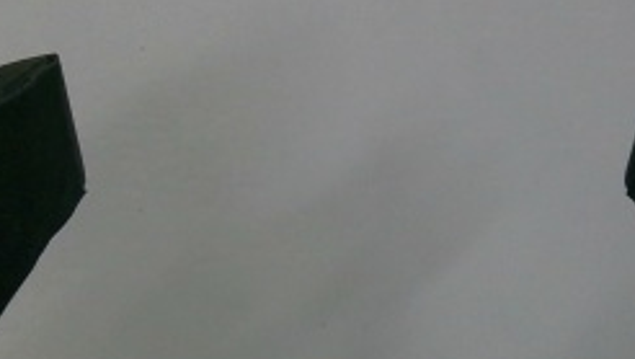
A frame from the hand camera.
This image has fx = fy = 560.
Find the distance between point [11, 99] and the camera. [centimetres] 7.3 cm, roughly.
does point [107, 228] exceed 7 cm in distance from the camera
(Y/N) Y
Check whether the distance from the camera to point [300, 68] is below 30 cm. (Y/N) Y
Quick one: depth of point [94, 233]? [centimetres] 18.2 cm from the camera.
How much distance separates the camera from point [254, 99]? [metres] 0.206 m from the camera.
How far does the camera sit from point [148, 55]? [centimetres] That's 21.3 cm.
